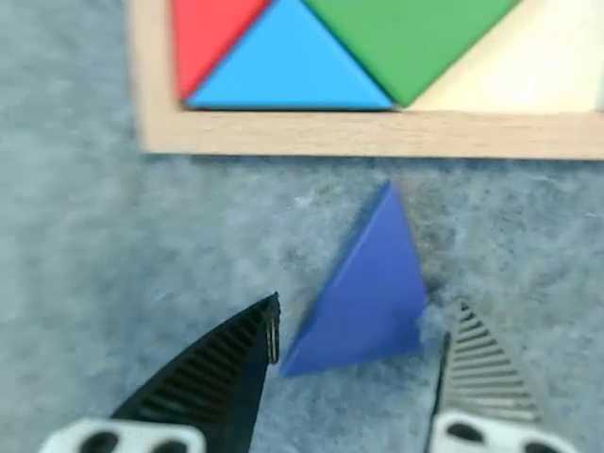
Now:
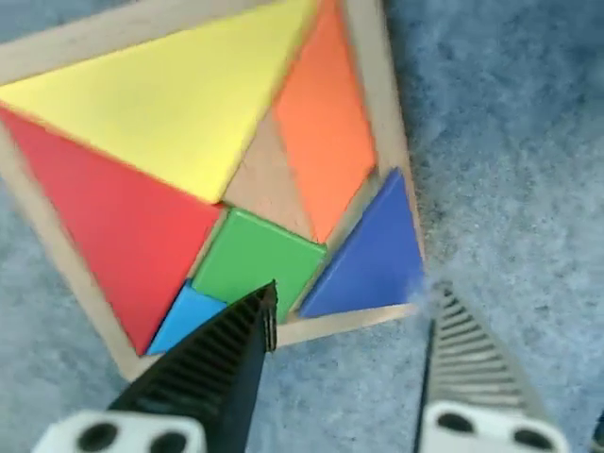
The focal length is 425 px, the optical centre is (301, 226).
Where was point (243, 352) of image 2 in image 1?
on the gripper
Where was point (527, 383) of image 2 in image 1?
on the gripper
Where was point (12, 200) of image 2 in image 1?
out of view
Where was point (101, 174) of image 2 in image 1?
out of view
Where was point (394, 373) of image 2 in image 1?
[523, 289]
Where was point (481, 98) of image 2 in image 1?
out of view
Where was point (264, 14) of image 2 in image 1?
out of view
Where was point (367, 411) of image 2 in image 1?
hidden
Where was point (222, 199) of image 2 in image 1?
out of view
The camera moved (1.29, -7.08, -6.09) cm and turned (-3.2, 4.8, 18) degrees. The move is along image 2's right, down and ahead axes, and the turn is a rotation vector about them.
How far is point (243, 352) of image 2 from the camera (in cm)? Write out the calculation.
Same point in image 1: it moves with the camera, so can't triangulate
Estimated depth ~ 10.0 cm
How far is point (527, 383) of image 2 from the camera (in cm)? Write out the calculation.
Same point in image 1: it moves with the camera, so can't triangulate
Estimated depth ~ 8.3 cm
